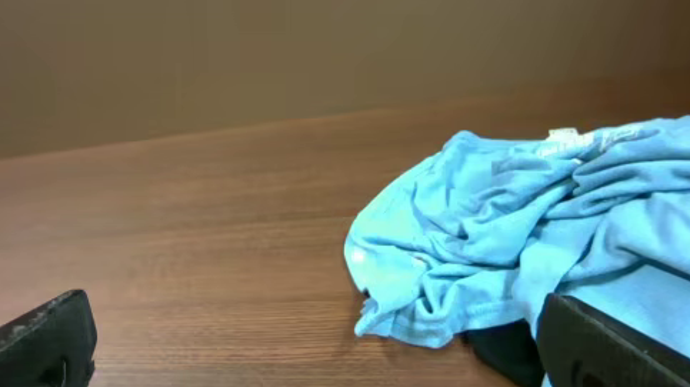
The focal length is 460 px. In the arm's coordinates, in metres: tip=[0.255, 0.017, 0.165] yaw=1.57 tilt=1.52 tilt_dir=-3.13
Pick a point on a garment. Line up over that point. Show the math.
Garment: pixel (603, 213)
Spot straight below the gripper: below the image
Gap right in the image ≈ 0.140 m
Gap up in the image ≈ 0.149 m
Image right, in the arm's axes = (cos(yaw), sin(yaw)) = (cos(1.57), sin(1.57)) = (0.001, 1.000)
Image up, in the arm's axes = (-sin(yaw), cos(yaw)) = (-1.000, 0.001)
Move = gap right × image right + gap up × image up = 0.140 × (0.001, 1.000) + 0.149 × (-1.000, 0.001) = (-0.149, 0.140) m
Goal = tip + move = (0.255, 0.017) + (-0.149, 0.140) = (0.106, 0.157) m
Distance to move = √((-0.149)² + 0.140²) = 0.204 m
Already lined up (within 0.02 m)? 0.204 ≥ 0.02, so no
